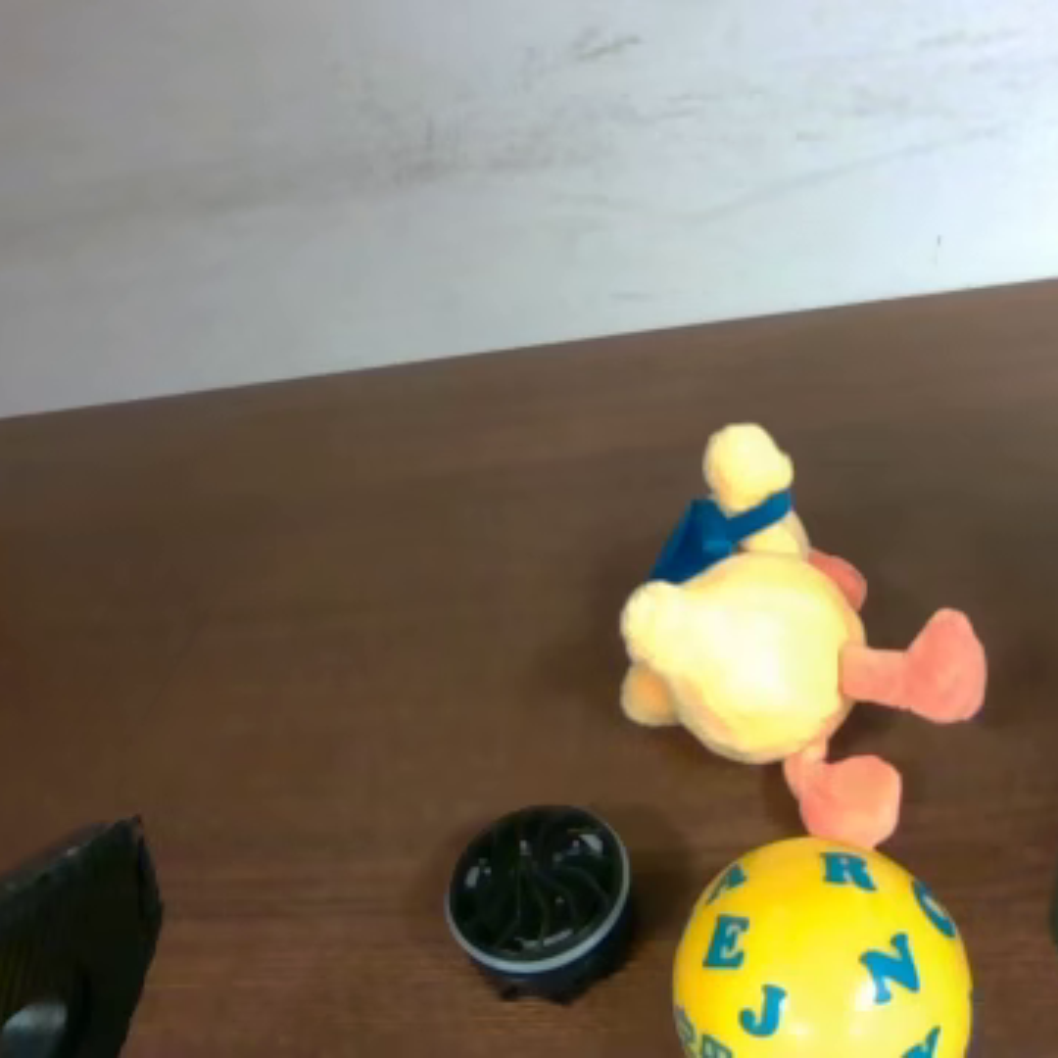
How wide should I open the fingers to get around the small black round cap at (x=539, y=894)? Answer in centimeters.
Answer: 5.1 centimeters
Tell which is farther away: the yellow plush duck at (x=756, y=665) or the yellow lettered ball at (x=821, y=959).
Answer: The yellow plush duck
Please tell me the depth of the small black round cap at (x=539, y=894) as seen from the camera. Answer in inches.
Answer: 10.3 inches
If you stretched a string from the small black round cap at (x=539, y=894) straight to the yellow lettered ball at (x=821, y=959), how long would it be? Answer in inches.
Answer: 3.4 inches
